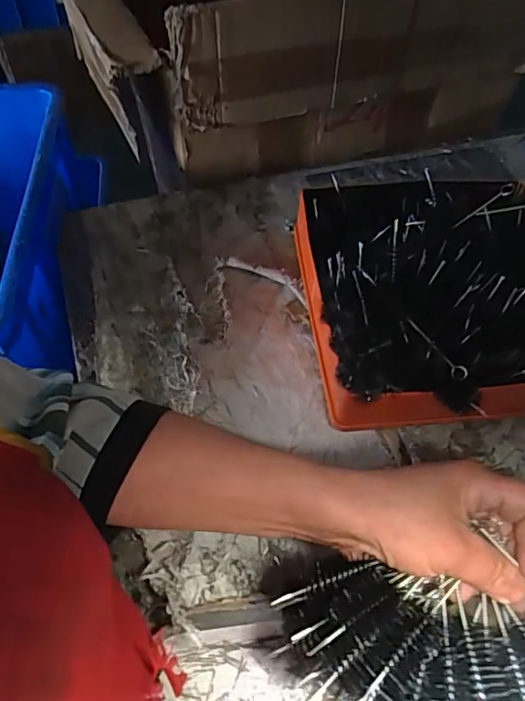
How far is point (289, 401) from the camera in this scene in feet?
1.577

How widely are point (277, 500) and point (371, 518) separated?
0.168ft

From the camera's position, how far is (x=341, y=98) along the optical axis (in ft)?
1.950

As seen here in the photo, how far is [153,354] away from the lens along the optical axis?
0.488 meters

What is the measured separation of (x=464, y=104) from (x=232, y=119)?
31.9 cm

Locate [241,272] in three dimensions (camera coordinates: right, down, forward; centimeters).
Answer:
(-2.3, -8.4, 55.6)

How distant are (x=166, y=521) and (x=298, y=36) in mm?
467

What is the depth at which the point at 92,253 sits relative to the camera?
0.571 meters

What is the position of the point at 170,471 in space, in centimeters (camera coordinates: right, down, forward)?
(-5.2, 6.9, 29.7)

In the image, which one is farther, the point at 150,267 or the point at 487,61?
the point at 487,61

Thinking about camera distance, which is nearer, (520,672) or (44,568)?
(44,568)

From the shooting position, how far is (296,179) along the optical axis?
661 millimetres

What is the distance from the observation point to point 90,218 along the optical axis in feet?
1.970

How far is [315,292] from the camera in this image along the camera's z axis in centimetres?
53.7

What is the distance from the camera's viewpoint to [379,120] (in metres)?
0.649

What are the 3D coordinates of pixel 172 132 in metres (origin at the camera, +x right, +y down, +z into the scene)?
(-0.107, -0.258, 0.607)

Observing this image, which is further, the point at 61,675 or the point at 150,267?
the point at 150,267

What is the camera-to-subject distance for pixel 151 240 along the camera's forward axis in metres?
0.575

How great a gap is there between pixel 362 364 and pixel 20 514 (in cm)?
24.8

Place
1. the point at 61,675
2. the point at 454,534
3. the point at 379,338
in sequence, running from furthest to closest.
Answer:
the point at 379,338
the point at 454,534
the point at 61,675

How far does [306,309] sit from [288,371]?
7.6cm

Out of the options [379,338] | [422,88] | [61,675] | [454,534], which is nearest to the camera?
[61,675]

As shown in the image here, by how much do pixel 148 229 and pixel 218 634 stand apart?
1.352 ft
